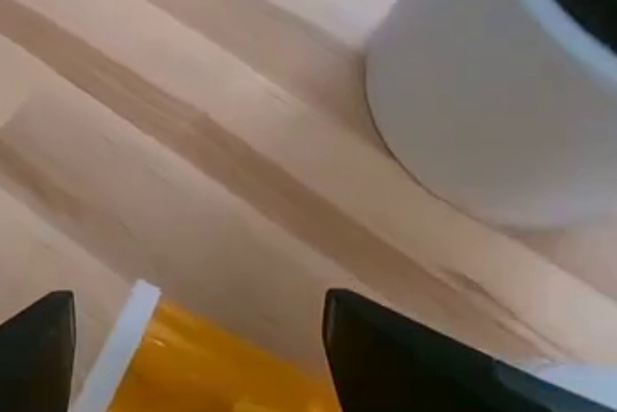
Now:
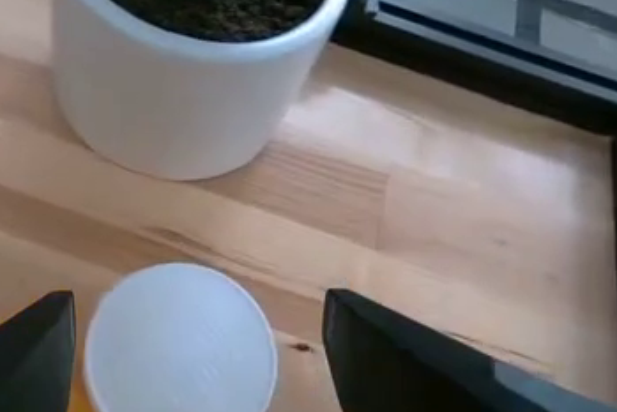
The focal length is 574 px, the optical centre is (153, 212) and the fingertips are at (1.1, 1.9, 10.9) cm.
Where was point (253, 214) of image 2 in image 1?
[569, 285]
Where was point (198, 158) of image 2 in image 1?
[527, 203]
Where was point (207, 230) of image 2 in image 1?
[511, 289]
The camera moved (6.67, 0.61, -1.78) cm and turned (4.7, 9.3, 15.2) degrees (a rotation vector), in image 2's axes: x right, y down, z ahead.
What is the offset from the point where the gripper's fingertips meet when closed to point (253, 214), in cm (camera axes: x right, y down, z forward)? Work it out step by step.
In image 1: (569, 285)
Lens distortion: small
With the camera's turn undone = (569, 285) rotated by (-4.7, -9.3, -15.2) degrees = (453, 233)
Disparity in x = 453 - 253 = 200 px
Pixels from centre = 453 - 153 = 300 px
Depth = (focal length * move right - pixels from centre * move ahead) / disparity = (574 * 6.67 - 300 * (-1.78)) / 200 = (3828.58 - (-534)) / 200 = 4362.58 / 200 = 21.8 cm
Right of the camera = (x - centre x) * depth / focal length = (253 - 153) * 21.8 / 574 = 3.8 cm
Down from the camera = (y - centre y) * depth / focal length = (214 - 212) * 21.8 / 574 = 0.1 cm
Offset = (right, down, depth) - fingertips = (3.8, 0.1, 21.8) - (1.1, 1.9, 10.9) = (2.7, -1.8, 10.9) cm
If I closed now, would that point be between the fingertips? no
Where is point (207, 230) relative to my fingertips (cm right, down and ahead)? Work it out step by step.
In image 1: (511, 289)
Lens distortion: small
With the camera's turn undone = (511, 289) rotated by (-4.7, -9.3, -15.2) degrees = (408, 250)
Disparity in x = 408 - 207 = 201 px
Pixels from centre = 408 - 153 = 255 px
Depth = (focal length * move right - pixels from centre * move ahead) / disparity = (574 * 6.67 - 255 * (-1.78)) / 201 = (3828.58 - (-453.9)) / 201 = 4282.48 / 201 = 21.3 cm
Right of the camera = (x - centre x) * depth / focal length = (207 - 153) * 21.3 / 574 = 2.0 cm
Down from the camera = (y - centre y) * depth / focal length = (230 - 212) * 21.3 / 574 = 0.7 cm
Offset = (right, down, depth) - fingertips = (2.0, 0.7, 21.3) - (1.1, 1.9, 10.9) = (0.9, -1.2, 10.4) cm
If I closed now, would that point be between the fingertips? no
